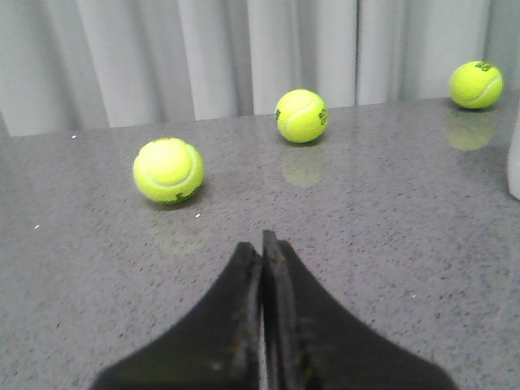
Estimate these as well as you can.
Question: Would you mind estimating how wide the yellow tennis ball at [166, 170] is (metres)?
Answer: ~0.069m.

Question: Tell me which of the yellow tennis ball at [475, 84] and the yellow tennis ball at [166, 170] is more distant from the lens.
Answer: The yellow tennis ball at [475, 84].

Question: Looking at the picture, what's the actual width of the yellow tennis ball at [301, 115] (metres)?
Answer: ~0.065m.

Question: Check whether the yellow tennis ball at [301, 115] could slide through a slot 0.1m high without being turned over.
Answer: Yes.

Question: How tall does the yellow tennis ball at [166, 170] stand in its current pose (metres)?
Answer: ~0.064m.

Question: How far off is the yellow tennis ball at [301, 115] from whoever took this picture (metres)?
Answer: ~0.493m.

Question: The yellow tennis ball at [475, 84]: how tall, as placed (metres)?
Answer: ~0.059m.

